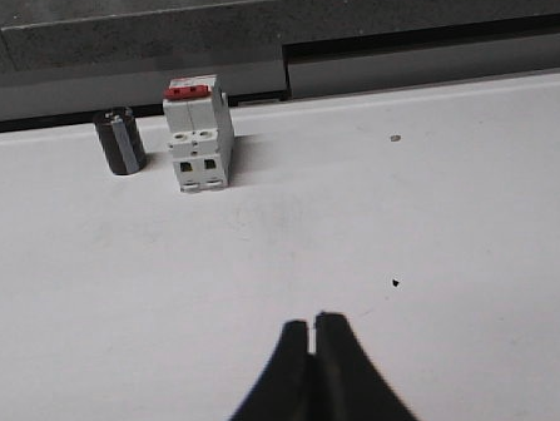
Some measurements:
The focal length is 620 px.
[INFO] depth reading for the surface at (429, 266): 14.1 in
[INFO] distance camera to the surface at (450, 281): 13.6 in
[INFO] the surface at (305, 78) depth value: 22.1 in
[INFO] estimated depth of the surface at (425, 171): 17.4 in
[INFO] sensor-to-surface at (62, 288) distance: 15.4 in
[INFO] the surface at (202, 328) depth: 13.6 in
